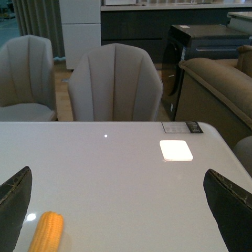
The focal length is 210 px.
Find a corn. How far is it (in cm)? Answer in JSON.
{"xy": [46, 232], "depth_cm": 37.8}
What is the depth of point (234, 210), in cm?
8.0
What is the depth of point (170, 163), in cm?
63.6
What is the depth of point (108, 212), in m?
0.49
